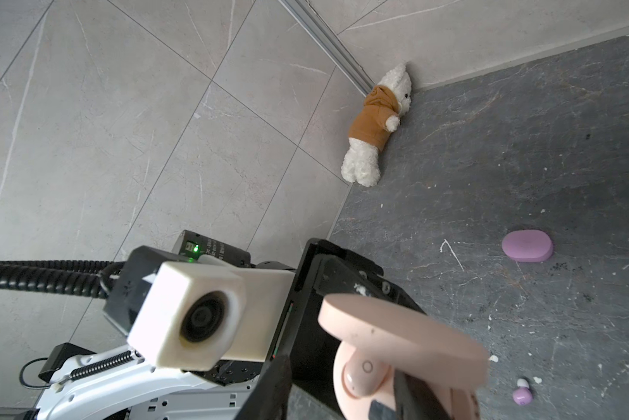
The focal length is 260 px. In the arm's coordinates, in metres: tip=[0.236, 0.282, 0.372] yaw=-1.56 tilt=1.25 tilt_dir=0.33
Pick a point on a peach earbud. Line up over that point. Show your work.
Peach earbud: at (365, 371)
Where the gripper would land: (367, 373)
Error right in the image ≈ -0.001 m
Error up in the image ≈ 0.000 m
Image right, in the arm's axes = (cos(yaw), sin(yaw)) = (cos(-1.56), sin(-1.56)) = (0.011, -1.000)
Image up, in the arm's axes = (-sin(yaw), cos(yaw)) = (1.000, 0.011)
Move = error right × image right + error up × image up = -0.001 × (0.011, -1.000) + 0.000 × (1.000, 0.011) = (0.000, 0.001) m
New position = tip + move = (0.236, 0.282) + (0.000, 0.001) = (0.236, 0.283) m
Distance to move = √(0.000² + 0.001²) = 0.001 m
Lined up already (within 0.02 m)? 0.001 < 0.02, so yes
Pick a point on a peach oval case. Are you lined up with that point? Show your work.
Peach oval case: at (393, 332)
Where the gripper would land: (367, 373)
Error right in the image ≈ 0.029 m
Error up in the image ≈ 0.004 m
Image right, in the arm's axes = (cos(yaw), sin(yaw)) = (cos(-1.56), sin(-1.56)) = (0.011, -1.000)
Image up, in the arm's axes = (-sin(yaw), cos(yaw)) = (1.000, 0.011)
Move = error right × image right + error up × image up = 0.029 × (0.011, -1.000) + 0.004 × (1.000, 0.011) = (0.004, -0.029) m
New position = tip + move = (0.236, 0.282) + (0.004, -0.029) = (0.240, 0.253) m
Distance to move = √(0.004² + (-0.029)²) = 0.029 m
Lined up (within 0.02 m)? 0.029 ≥ 0.02, so no
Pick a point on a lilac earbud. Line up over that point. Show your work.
Lilac earbud: at (523, 394)
Where the gripper would land: (367, 373)
Error right in the image ≈ -0.028 m (measured parallel to the ground, though from here the point appears right of the landing spot)
Error up in the image ≈ 0.022 m (measured parallel to the ground, though from here the point appears below the landing spot)
Image right, in the arm's axes = (cos(yaw), sin(yaw)) = (cos(-1.56), sin(-1.56)) = (0.011, -1.000)
Image up, in the arm's axes = (-sin(yaw), cos(yaw)) = (1.000, 0.011)
Move = error right × image right + error up × image up = -0.028 × (0.011, -1.000) + 0.022 × (1.000, 0.011) = (0.022, 0.028) m
New position = tip + move = (0.236, 0.282) + (0.022, 0.028) = (0.258, 0.310) m
Distance to move = √(0.022² + 0.028²) = 0.036 m
Lined up already (within 0.02 m)? 0.036 ≥ 0.02, so no
